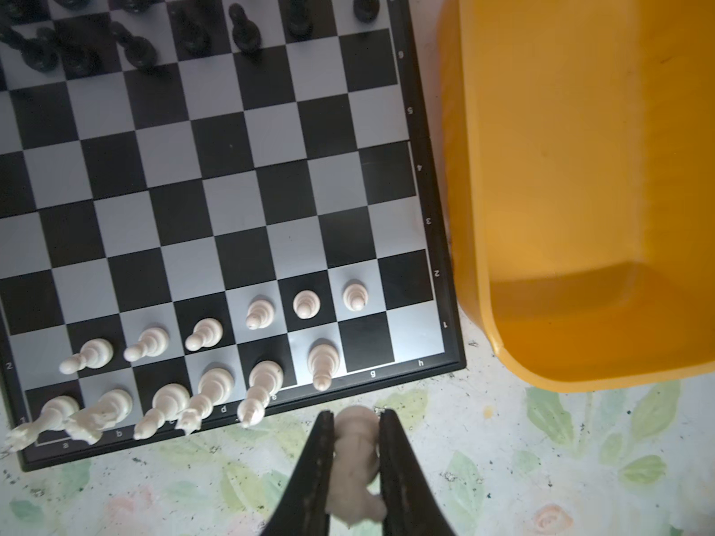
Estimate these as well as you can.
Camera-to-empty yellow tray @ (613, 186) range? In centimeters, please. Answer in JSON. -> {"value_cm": 21}
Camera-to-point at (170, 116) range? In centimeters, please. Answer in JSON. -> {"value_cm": 18}
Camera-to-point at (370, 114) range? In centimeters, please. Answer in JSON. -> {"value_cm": 18}
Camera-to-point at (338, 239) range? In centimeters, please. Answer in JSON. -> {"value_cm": 19}
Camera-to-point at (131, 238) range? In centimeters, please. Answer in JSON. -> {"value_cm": 18}
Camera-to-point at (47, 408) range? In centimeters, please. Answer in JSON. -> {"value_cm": 18}
